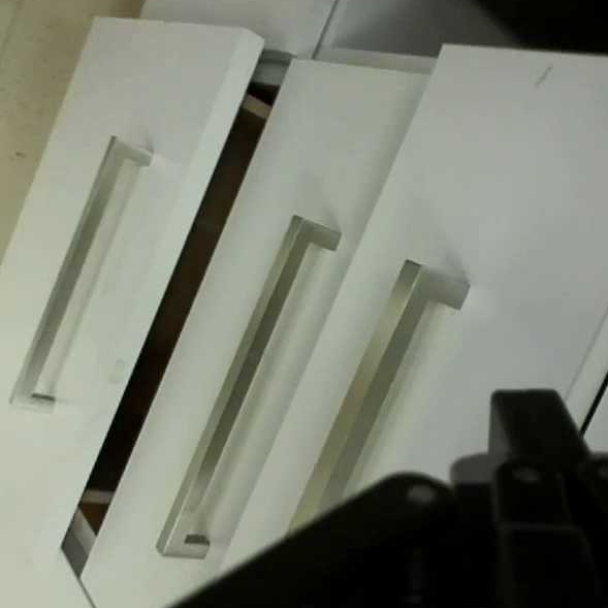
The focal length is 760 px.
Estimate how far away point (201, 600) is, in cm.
9.6
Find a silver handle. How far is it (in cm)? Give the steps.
Position in the image: (185, 538)
Endpoints: (176, 556), (318, 224)
Apparent size = √((318 − 176)² + (556 − 224)²) = 361 px
Actual size ≈ 27.0 cm
Distance = focal length × actual size ÷ apparent size = 760 × 27.0 ÷ 361 = 56.8 cm
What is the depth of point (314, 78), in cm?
58.6
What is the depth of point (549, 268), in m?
0.35
